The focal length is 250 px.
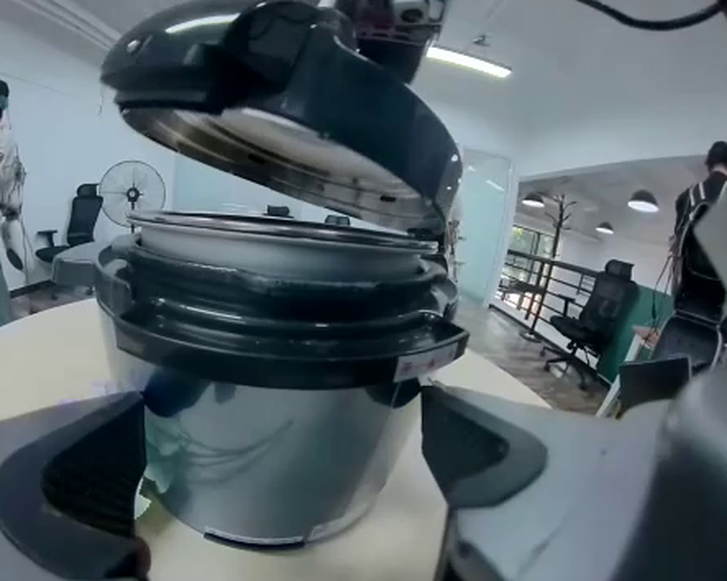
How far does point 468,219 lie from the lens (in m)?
4.086

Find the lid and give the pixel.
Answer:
[269,82]

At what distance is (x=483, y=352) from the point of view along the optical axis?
9.299ft

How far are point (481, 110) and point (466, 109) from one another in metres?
0.279

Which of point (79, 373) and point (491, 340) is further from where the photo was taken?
point (491, 340)

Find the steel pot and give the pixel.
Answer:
(269, 355)

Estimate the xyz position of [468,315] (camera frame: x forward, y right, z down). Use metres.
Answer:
(3.869, 1.629, 0.394)

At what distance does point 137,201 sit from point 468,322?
186.64 inches

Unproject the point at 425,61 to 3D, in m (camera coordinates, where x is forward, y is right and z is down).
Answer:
(3.184, 1.239, -3.615)

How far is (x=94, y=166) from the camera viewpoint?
5.417 ft

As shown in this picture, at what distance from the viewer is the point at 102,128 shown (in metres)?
1.595

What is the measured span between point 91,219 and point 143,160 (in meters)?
1.621

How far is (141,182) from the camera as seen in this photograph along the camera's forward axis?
2.046 meters

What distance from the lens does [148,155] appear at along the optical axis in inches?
100.70

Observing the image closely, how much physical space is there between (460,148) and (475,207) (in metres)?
0.986

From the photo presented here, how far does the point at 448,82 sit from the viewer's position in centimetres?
334.1

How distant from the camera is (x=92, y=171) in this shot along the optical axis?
164.9 centimetres
